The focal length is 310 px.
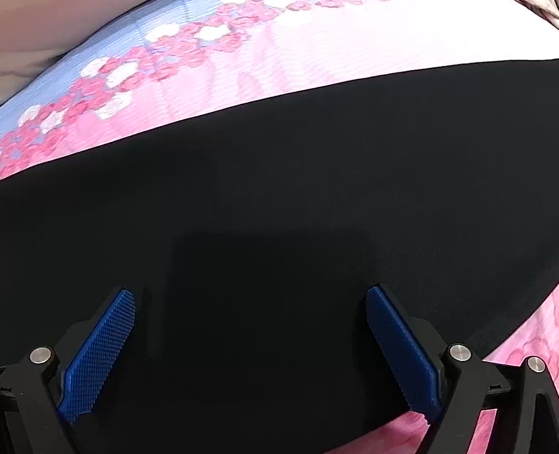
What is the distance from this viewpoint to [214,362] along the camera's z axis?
11.2 cm

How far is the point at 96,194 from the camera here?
0.517 feet

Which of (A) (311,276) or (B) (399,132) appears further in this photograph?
(B) (399,132)

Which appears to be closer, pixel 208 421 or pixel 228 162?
pixel 208 421

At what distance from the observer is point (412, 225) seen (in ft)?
0.419

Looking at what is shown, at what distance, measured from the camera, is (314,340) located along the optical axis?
112mm

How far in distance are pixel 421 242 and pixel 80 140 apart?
0.254 metres

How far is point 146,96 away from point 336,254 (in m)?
0.201

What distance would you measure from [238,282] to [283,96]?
114 millimetres

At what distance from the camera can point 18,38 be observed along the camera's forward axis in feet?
0.678

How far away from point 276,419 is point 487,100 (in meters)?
0.218

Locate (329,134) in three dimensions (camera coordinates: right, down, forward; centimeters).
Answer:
(2.7, -4.8, 15.5)

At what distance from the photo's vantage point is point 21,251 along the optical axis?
0.475 feet

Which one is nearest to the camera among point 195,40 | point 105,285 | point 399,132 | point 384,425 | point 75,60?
point 384,425

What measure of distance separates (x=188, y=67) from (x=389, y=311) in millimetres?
242

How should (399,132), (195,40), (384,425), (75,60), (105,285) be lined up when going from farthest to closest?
(75,60) > (195,40) > (399,132) > (105,285) > (384,425)

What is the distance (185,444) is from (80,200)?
147mm

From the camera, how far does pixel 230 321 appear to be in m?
0.119

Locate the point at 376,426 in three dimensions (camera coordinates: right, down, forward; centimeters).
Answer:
(3.9, 7.6, 9.5)

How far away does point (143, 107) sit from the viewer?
21.4 cm

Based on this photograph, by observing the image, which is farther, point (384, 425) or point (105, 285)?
point (105, 285)

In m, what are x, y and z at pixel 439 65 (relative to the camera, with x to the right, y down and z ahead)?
(0.132, -0.125, 0.197)

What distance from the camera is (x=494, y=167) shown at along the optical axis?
0.446 feet
